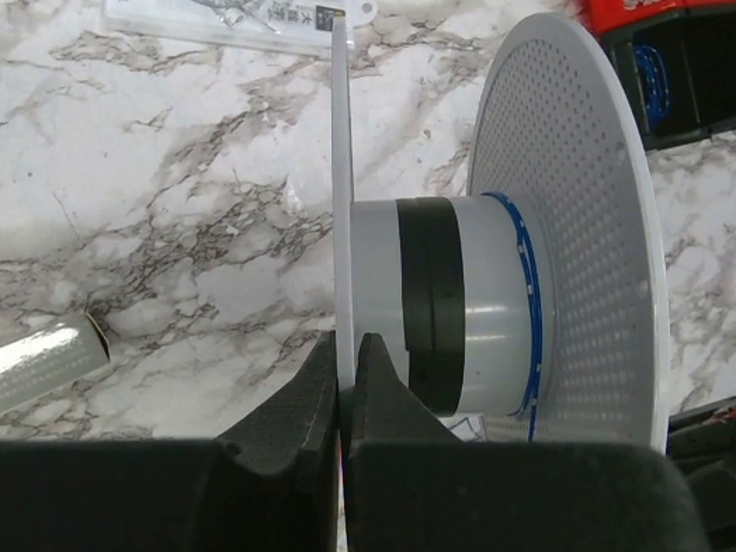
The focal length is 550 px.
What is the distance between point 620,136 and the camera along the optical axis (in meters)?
0.12

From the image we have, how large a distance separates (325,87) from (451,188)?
135mm

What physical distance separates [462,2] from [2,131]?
0.38m

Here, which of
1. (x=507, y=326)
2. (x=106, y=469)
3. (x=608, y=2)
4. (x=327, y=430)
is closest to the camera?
(x=106, y=469)

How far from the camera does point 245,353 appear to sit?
15.36 inches

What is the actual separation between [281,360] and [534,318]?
0.27m

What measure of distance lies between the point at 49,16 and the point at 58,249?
0.477 feet

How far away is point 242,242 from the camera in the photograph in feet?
1.28

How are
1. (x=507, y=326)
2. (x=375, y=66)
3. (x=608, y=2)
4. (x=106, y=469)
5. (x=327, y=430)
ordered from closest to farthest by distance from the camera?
(x=106, y=469) → (x=327, y=430) → (x=507, y=326) → (x=375, y=66) → (x=608, y=2)

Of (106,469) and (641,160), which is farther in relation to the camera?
(641,160)

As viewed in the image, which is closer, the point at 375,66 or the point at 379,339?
the point at 379,339

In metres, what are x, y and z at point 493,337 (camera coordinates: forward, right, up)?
(0.168, 0.039, -0.019)

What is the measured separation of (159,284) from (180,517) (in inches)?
14.09

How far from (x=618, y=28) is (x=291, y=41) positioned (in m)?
0.32

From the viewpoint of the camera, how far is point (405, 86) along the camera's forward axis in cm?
45.6

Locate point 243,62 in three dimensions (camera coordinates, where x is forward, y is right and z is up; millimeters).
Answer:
(396, -89, 153)

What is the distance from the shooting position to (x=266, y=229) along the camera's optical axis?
1.311ft

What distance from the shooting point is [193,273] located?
376mm

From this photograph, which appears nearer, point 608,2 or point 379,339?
point 379,339

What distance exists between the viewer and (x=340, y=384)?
0.11 m

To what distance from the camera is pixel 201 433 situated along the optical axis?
1.231 ft

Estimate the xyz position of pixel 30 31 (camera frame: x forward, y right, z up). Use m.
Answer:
(0.337, -0.207, 0.150)

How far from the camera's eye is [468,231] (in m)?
0.17
